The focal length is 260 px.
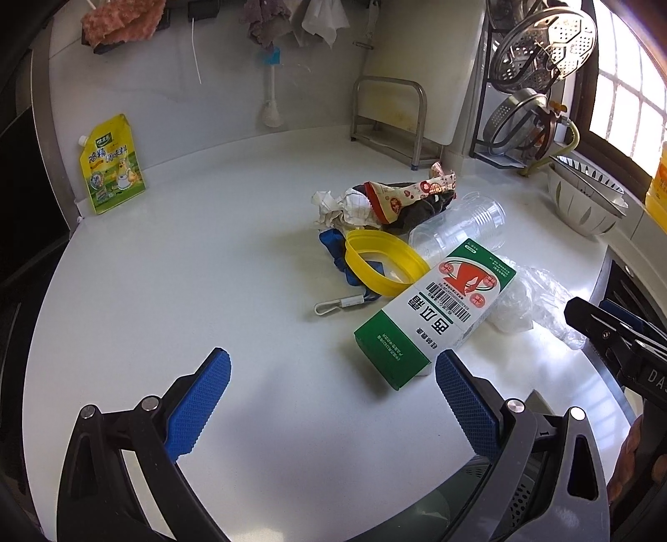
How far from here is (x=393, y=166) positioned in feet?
1.426

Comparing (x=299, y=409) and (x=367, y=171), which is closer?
(x=299, y=409)

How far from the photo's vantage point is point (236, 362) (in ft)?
0.544

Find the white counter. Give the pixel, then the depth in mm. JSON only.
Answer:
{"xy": [175, 267], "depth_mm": 233}

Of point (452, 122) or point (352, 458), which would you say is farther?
point (452, 122)

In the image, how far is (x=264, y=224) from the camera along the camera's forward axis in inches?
11.31

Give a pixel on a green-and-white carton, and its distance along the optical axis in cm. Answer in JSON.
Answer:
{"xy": [434, 313], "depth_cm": 15.9}

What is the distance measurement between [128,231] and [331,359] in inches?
13.86

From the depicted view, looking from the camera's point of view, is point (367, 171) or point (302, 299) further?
point (367, 171)

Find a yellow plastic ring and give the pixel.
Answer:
(384, 263)

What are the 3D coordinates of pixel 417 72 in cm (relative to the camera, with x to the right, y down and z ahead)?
(15.0, -36.8, 32.8)

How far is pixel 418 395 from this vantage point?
151mm

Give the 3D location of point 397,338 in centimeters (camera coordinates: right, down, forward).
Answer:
(4.1, 3.8, 15.6)

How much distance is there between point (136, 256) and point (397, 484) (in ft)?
1.134

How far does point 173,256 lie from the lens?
246mm

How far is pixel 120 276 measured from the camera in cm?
22.1

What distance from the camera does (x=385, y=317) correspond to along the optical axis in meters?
0.166

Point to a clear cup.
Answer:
(463,225)

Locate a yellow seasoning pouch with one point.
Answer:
(111, 167)

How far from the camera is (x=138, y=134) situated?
326 mm

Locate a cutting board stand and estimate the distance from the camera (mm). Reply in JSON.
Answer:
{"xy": [420, 125], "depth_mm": 364}

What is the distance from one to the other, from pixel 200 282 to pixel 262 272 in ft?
0.201

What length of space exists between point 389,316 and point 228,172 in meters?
0.402
